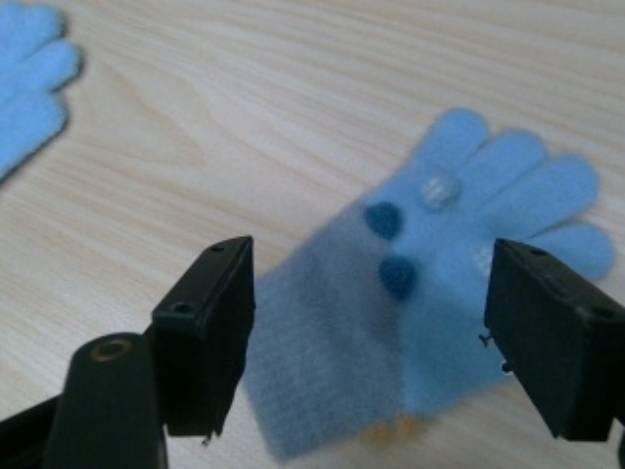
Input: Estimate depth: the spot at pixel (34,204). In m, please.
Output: 0.180 m
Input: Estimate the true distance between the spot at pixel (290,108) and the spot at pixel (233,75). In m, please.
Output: 0.030 m
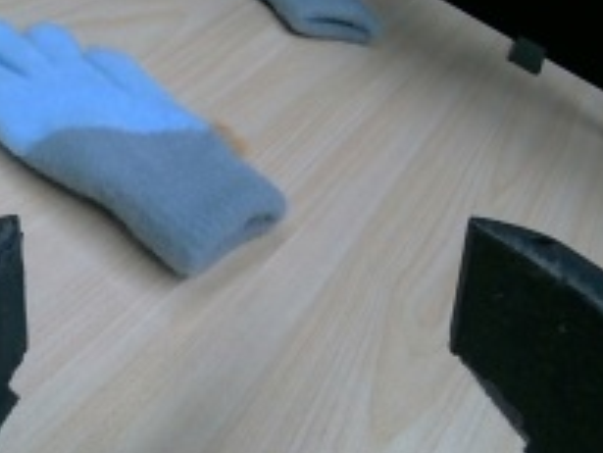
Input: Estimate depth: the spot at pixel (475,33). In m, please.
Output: 0.441 m
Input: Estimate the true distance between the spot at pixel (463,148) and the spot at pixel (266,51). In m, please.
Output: 0.106 m
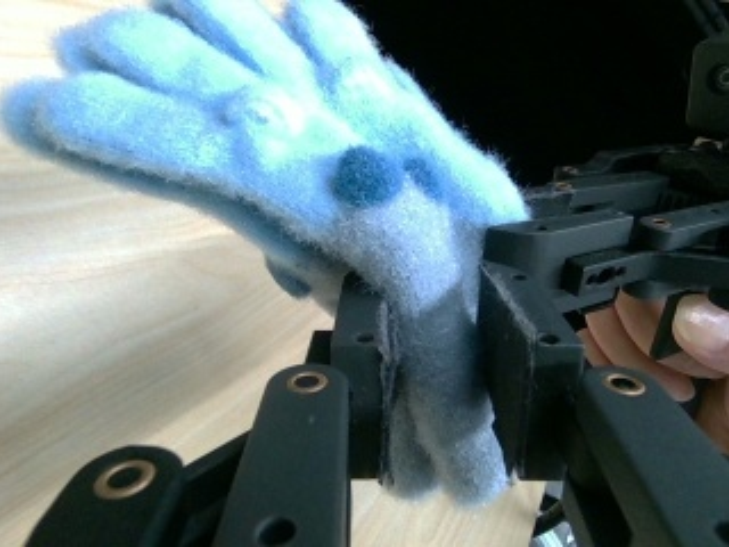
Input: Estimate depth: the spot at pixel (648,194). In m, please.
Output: 0.161 m
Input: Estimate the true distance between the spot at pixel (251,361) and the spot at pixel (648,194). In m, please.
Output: 0.178 m
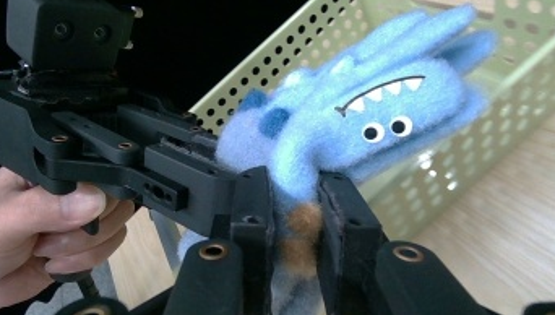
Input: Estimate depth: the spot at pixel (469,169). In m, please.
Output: 0.241 m
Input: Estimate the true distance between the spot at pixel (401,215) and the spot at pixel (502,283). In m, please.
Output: 0.069 m
